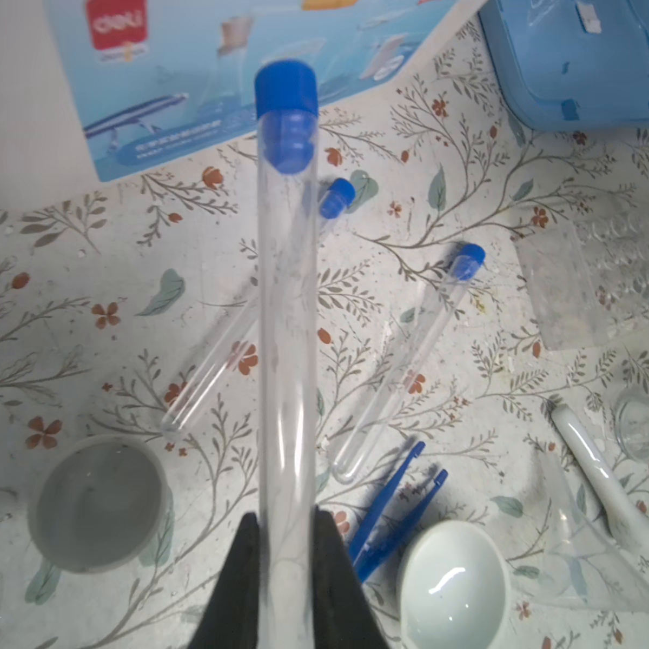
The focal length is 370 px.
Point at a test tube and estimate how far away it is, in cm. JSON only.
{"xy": [350, 454], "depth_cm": 19.3}
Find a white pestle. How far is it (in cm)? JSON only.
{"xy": [635, 532], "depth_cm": 22.7}
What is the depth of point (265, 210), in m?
0.085
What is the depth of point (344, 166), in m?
0.226
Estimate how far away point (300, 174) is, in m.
0.083
